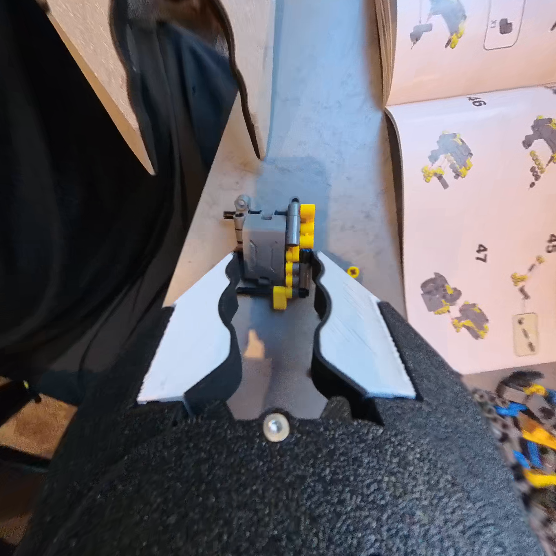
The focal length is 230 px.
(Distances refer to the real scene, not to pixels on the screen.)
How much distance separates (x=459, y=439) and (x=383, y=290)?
0.366 ft

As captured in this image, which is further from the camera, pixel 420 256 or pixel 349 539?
pixel 420 256

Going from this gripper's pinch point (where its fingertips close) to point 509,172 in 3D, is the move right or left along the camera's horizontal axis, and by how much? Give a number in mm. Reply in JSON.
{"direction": "right", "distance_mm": 138}

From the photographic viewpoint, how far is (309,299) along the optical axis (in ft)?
0.517

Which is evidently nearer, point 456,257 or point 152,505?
point 152,505

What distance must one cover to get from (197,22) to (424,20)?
30.8 cm

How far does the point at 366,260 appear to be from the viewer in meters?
0.156

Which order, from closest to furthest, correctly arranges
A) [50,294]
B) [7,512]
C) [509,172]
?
[509,172]
[50,294]
[7,512]

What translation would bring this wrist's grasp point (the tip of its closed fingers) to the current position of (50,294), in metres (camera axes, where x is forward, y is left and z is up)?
(0.019, 0.168, -0.026)

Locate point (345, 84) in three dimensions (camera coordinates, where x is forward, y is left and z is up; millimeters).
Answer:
(147, -43, 122)

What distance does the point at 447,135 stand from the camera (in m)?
0.137

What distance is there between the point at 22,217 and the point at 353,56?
226 mm

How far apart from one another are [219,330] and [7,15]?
206 millimetres

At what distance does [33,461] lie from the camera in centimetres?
21.1

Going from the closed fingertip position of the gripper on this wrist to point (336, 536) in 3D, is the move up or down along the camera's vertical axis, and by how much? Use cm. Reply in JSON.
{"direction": "down", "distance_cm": 5.6}

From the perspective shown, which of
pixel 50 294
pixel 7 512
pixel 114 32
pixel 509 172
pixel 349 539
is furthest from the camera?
pixel 7 512

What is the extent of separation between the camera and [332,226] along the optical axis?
0.154m

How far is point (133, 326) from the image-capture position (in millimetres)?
245

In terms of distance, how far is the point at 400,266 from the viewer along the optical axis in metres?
0.156

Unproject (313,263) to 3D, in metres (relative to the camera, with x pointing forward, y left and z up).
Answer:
(0.133, -0.020, 0.008)

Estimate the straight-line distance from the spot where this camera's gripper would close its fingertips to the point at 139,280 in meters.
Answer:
0.174

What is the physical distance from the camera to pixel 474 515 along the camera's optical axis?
0.040 m

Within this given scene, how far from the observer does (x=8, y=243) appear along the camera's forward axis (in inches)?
5.52

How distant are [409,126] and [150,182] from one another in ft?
0.689

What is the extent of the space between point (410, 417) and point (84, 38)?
17.6 cm

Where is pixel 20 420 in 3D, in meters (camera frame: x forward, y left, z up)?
(0.881, 0.973, -0.536)

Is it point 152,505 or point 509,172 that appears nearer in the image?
point 152,505
